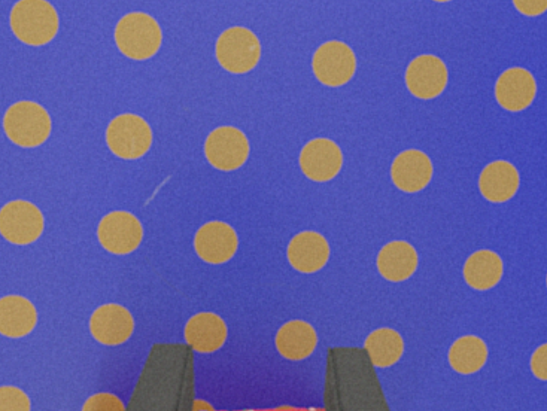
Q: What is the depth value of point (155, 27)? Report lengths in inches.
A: 9.3 in
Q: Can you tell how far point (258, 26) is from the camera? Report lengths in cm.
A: 23.9 cm
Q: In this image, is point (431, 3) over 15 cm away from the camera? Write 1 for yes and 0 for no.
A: 1
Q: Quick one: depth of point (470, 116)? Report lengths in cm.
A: 25.4 cm
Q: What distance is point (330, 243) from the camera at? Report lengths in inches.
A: 10.0 in
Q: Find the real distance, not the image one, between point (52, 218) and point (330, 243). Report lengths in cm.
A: 11.1 cm
